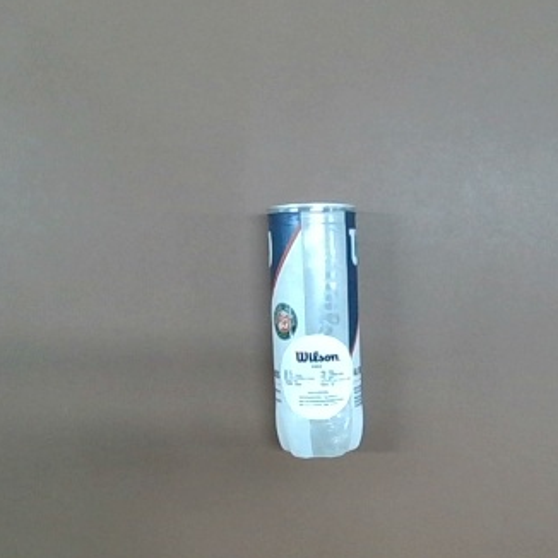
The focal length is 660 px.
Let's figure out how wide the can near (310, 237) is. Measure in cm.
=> 7.0 cm.
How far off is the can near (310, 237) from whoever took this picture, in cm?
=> 52.5 cm.
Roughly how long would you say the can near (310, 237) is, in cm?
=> 20.5 cm.
